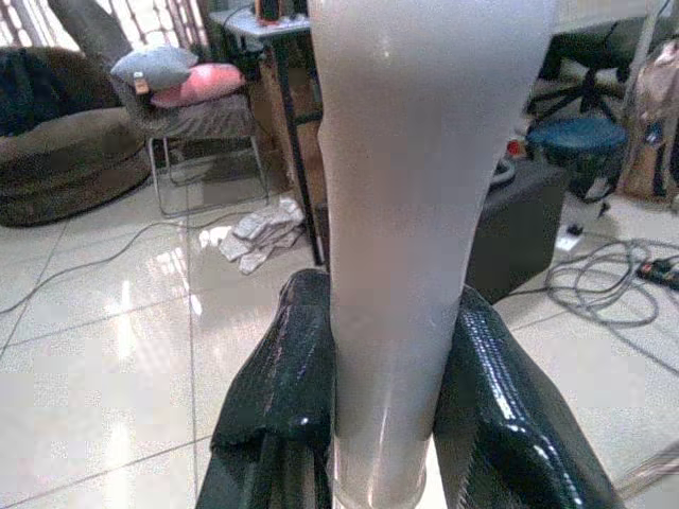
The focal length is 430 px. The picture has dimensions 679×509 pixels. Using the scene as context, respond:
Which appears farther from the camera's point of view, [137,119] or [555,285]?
[137,119]

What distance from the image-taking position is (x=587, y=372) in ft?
2.96

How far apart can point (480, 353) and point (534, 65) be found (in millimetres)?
46

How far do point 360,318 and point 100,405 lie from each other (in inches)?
44.63

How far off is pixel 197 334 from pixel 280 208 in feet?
1.68

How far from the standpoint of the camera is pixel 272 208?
4.887 ft

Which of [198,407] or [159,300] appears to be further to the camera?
[159,300]

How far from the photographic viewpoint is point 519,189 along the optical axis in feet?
3.18

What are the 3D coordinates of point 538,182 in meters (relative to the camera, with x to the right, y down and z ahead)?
(0.450, -0.165, 0.995)

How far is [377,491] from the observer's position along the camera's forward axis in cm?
9.1

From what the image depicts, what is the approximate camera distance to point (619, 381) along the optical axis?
2.885 feet

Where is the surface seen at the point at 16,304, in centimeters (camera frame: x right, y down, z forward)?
(-103.0, 15.9, 136.1)

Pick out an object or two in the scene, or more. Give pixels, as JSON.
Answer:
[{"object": "broom handle", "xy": [408, 212]}]

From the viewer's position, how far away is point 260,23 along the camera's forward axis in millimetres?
1122

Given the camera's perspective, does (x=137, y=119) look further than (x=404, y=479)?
Yes

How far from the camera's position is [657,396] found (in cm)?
84.4

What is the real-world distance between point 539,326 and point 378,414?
106.2 centimetres

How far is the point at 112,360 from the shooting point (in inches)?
43.48
